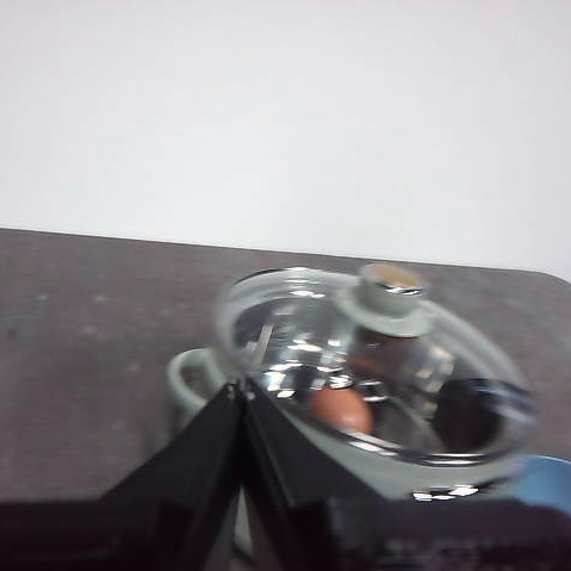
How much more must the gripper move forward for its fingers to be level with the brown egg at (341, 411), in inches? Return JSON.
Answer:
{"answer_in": 9.7}
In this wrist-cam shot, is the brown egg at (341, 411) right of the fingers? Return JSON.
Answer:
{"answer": true}
